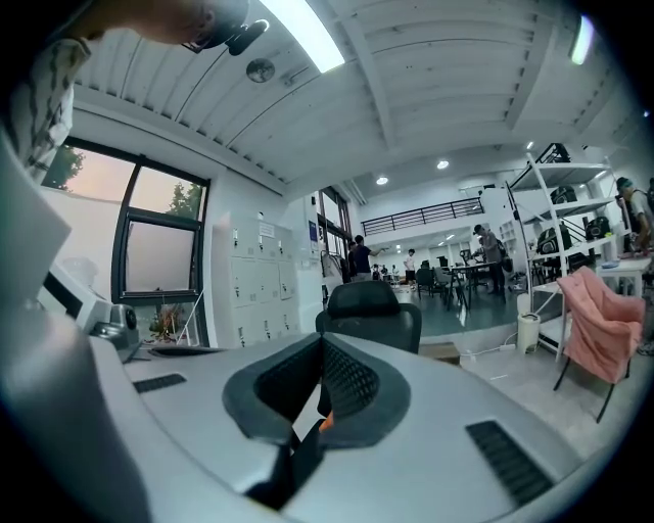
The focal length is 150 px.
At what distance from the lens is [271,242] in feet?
5.531

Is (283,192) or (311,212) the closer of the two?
(283,192)

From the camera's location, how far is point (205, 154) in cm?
137.6

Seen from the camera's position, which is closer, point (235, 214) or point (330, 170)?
point (235, 214)

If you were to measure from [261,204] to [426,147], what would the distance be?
2.483 m

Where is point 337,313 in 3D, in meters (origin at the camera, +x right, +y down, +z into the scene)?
(0.071, 0.259, 0.746)

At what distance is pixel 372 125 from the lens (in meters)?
1.495

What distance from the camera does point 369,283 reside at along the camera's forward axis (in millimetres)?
743

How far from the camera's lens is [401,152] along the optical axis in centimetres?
168.4

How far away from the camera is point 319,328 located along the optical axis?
2.544 ft

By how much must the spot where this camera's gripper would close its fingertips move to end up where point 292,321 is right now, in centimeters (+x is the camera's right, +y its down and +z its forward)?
(-36.2, 67.5, 167.8)

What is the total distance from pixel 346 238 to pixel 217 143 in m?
4.790

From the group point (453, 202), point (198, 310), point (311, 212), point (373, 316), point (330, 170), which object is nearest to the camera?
point (373, 316)

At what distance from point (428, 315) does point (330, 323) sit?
7.841ft

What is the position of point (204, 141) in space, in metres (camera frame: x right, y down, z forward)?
(-1.402, -1.417, 1.293)

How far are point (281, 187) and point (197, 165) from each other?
4.511 feet

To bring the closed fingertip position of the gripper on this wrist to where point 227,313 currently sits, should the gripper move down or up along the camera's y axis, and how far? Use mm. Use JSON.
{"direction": "down", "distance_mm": 404}

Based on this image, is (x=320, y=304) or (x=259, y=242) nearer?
(x=259, y=242)

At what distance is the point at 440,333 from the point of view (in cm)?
152.1

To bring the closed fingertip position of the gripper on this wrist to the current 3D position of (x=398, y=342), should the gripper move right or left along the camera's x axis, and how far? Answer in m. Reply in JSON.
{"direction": "right", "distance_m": 0.343}

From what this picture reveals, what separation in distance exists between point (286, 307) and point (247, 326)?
0.541 metres

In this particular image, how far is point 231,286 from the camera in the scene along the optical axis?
1203mm

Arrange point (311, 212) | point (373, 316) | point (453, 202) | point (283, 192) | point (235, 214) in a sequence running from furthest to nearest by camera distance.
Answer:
point (453, 202) → point (311, 212) → point (283, 192) → point (235, 214) → point (373, 316)

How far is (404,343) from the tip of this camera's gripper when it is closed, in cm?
69.2

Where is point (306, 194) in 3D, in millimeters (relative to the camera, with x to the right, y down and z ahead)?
(-306, -1173, 2607)

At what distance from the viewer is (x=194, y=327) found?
1.518 metres

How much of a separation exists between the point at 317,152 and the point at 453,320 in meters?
3.100
